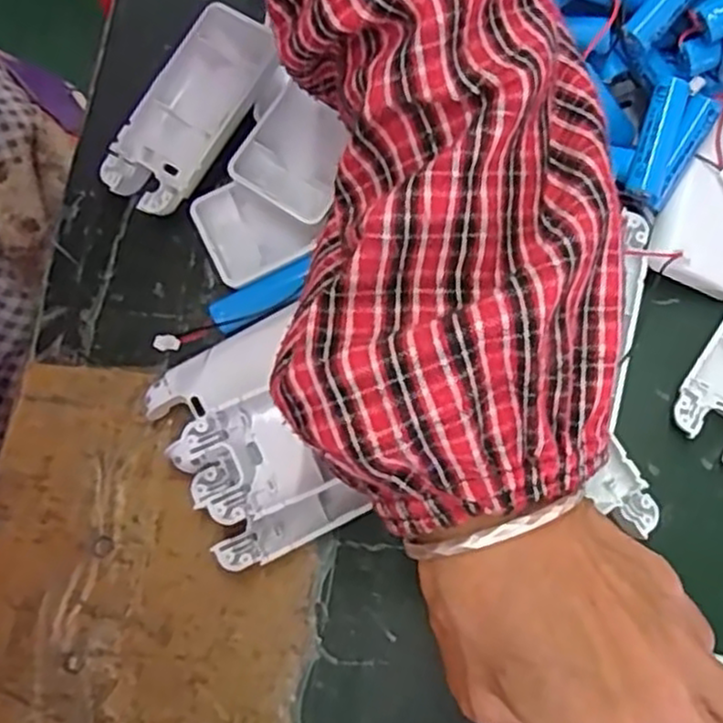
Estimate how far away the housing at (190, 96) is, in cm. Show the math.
Edge pixels: (264, 24), (138, 209)
Real size: about 10.0 cm
Size in pixels = sqrt((264 - 138)^2 + (209 - 24)^2) = 224 px
Focal length: about 720 px
Distance from the camera = focal length * real size / size in pixels = 720 * 10.0 / 224 = 32.1 cm
